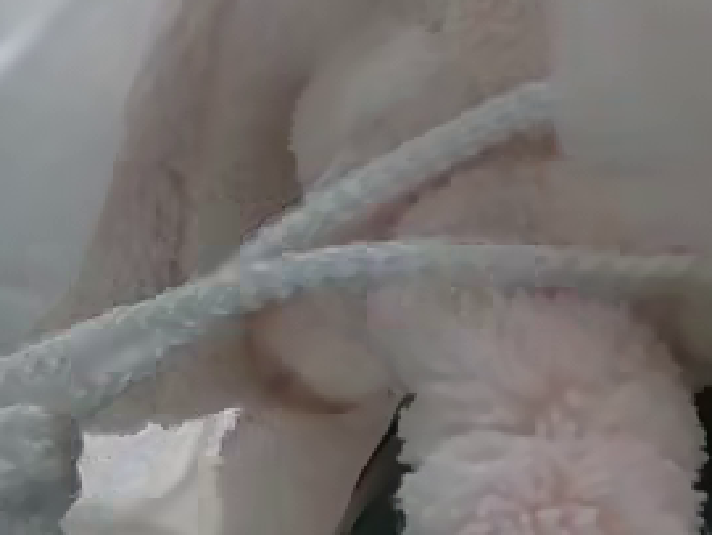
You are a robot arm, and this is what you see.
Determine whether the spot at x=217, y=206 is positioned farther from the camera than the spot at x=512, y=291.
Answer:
Yep
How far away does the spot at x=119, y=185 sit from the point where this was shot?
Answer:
~10.2 cm
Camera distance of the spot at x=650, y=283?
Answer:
~6.7 cm
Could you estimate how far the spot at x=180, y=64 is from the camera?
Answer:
~9.5 cm
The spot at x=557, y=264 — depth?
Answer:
~6.6 cm
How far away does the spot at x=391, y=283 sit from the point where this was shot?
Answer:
~7.1 cm
